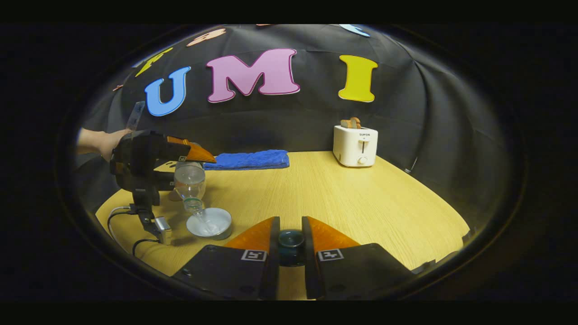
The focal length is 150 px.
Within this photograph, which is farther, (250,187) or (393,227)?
(250,187)

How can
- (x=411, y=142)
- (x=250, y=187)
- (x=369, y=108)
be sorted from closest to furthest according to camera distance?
(x=250, y=187) < (x=369, y=108) < (x=411, y=142)

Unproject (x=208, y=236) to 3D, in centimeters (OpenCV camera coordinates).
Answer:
(-13.3, 13.1, 18.4)

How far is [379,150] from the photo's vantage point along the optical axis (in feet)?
2.307

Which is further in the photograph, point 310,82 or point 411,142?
point 411,142

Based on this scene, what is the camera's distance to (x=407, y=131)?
62.4 cm

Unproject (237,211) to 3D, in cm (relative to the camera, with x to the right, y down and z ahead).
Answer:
(-12.2, 11.8, 30.6)

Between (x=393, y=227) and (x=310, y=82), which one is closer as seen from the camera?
(x=393, y=227)

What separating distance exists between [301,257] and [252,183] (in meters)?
0.373

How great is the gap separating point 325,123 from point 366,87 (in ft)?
0.980

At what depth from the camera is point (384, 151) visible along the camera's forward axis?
2.314 ft

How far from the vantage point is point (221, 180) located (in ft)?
1.499

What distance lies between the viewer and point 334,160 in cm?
62.1

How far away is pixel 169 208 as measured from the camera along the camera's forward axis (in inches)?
10.73

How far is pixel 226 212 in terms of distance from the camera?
233 mm

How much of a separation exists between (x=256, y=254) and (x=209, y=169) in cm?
58.0

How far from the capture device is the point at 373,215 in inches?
10.17

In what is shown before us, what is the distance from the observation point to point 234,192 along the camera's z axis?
0.388 meters

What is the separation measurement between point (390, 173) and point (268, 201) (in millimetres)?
460

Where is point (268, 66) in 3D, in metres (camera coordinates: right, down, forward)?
(-0.088, -0.467, 0.459)

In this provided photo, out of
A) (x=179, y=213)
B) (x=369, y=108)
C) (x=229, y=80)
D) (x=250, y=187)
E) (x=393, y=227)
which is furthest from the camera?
(x=369, y=108)

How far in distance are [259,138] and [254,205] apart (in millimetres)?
417

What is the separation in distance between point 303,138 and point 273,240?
0.629 metres
